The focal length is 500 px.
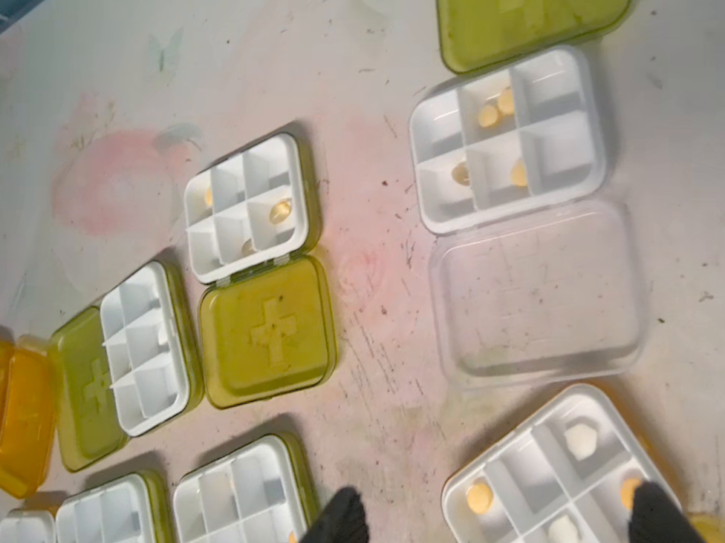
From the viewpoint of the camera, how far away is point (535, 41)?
22.8 centimetres

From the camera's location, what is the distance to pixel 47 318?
1.623ft

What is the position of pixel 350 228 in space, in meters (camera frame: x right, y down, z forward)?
(-0.004, -0.024, 0.301)

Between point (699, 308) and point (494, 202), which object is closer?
point (699, 308)

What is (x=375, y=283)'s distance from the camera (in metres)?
0.290

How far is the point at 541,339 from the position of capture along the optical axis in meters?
0.230

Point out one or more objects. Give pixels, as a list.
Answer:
- clear-lidded box [506, 145]

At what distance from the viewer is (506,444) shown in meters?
0.226

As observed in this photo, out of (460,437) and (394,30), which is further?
(394,30)

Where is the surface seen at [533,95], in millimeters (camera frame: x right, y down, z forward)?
(80, -77, 217)

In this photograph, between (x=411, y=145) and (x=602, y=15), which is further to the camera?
(x=411, y=145)

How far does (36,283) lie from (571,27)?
48.2cm

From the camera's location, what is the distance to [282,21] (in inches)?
13.53

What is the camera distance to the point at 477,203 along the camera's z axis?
0.773 ft

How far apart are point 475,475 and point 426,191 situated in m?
0.131

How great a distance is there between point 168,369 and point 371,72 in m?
0.227

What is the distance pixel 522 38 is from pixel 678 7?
74mm

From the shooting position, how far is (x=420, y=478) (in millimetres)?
271
